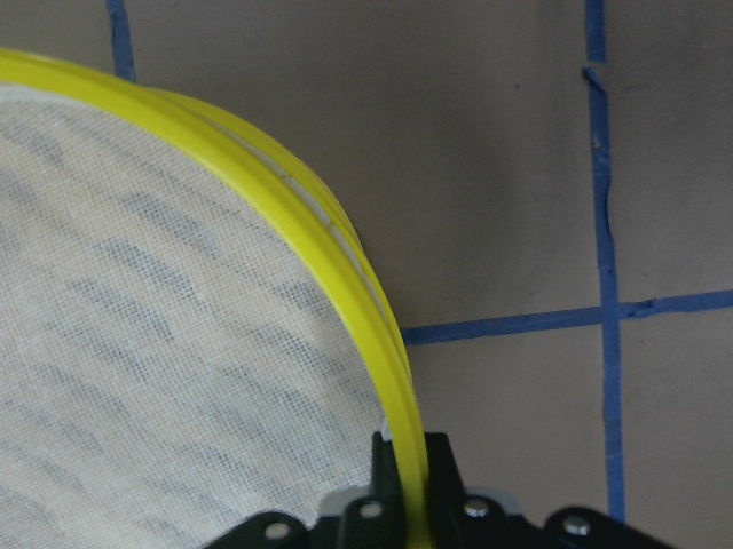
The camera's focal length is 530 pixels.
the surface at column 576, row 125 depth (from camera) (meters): 0.287
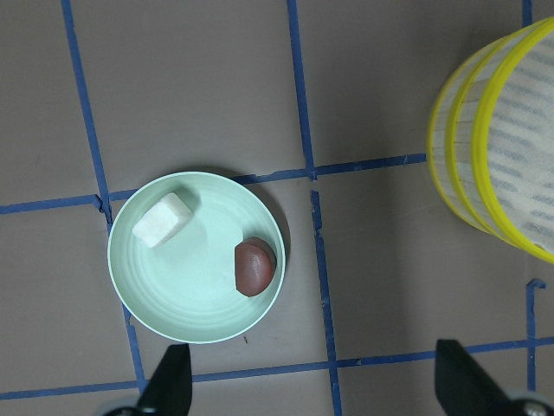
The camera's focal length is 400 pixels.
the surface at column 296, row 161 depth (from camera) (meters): 0.454
